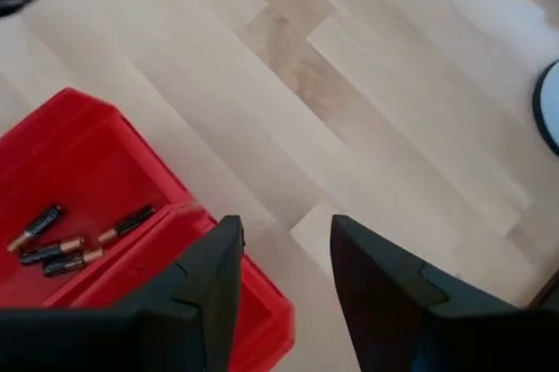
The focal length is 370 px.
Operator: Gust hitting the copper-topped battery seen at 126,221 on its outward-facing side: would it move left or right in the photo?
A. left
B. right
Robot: B. right
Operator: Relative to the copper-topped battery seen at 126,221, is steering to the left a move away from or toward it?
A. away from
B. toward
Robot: B. toward
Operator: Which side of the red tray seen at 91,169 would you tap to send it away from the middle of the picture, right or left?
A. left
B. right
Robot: B. right
